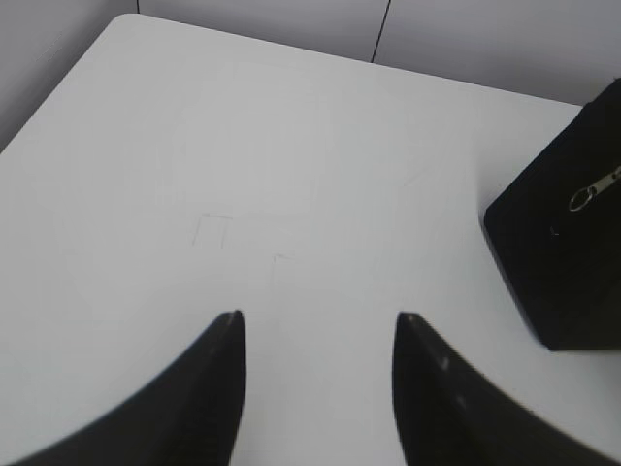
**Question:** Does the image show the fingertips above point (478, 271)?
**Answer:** No

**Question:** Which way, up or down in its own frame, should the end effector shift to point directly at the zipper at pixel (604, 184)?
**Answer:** Down

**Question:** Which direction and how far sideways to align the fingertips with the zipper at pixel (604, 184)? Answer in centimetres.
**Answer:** Right by 19.8 cm

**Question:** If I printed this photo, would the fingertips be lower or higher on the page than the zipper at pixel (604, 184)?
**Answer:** Lower

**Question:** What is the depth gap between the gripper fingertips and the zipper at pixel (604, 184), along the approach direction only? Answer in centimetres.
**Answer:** 22.0 cm

